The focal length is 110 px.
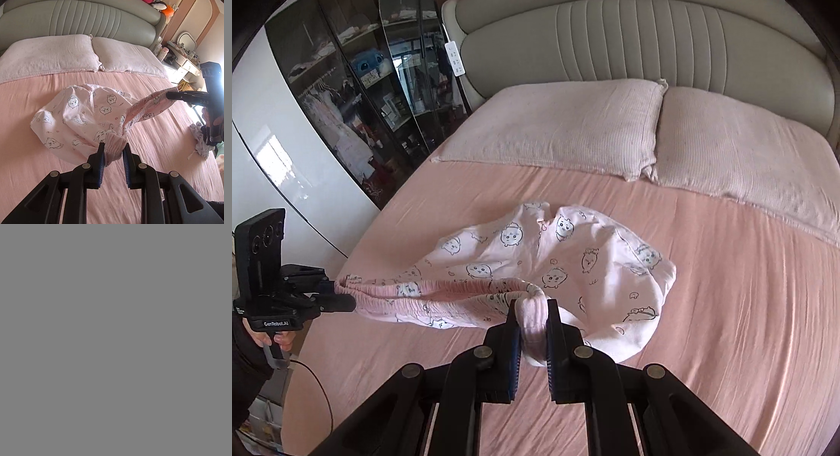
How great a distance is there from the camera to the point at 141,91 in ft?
1.887

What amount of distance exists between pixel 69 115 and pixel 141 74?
583mm

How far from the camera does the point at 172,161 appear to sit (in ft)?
1.225

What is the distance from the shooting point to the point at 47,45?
468 mm

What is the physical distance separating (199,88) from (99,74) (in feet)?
6.310

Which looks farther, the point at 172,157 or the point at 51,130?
the point at 172,157

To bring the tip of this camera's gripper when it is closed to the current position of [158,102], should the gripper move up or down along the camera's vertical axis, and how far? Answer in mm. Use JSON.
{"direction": "up", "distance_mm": 65}

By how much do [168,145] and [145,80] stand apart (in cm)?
45.5

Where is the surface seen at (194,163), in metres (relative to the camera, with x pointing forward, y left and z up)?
(0.403, -0.468, -0.286)

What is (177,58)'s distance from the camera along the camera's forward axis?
1.068 metres

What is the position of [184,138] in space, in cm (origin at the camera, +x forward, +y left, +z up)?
(47.9, -40.8, -14.7)

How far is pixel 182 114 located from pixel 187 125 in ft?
0.269

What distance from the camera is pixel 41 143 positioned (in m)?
0.261

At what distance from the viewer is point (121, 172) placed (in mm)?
293

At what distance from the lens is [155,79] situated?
73.5 cm

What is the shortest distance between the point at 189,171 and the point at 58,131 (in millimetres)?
613

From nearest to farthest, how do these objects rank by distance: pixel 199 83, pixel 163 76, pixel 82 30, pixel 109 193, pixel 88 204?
pixel 88 204
pixel 109 193
pixel 82 30
pixel 163 76
pixel 199 83

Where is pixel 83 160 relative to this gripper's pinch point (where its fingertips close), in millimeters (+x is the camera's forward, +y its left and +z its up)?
(121, 76, -87)

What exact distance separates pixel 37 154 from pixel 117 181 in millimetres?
258

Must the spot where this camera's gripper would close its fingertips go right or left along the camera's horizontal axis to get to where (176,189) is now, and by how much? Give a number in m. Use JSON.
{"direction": "right", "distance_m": 0.042}

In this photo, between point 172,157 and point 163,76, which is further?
point 163,76

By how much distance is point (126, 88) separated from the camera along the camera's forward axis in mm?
546

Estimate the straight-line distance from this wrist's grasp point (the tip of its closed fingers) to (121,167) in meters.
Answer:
0.222

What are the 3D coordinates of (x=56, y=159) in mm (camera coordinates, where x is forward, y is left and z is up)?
(254, 164, -135)

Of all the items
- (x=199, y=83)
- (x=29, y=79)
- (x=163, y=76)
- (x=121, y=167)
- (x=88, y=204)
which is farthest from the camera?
(x=199, y=83)

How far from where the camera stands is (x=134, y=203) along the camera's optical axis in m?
0.236

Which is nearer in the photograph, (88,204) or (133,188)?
(133,188)
